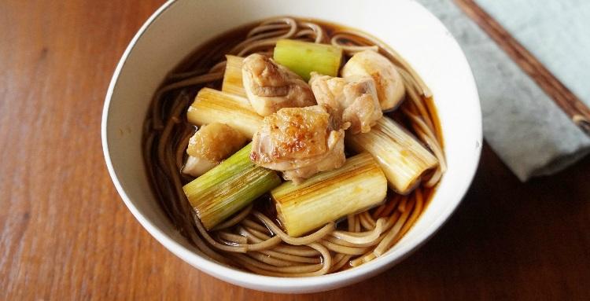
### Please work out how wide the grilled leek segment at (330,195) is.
2.1 cm

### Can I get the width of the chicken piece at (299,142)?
3.8 cm

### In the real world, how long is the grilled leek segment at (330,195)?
5.0 cm

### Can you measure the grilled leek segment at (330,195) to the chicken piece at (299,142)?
3.2 cm

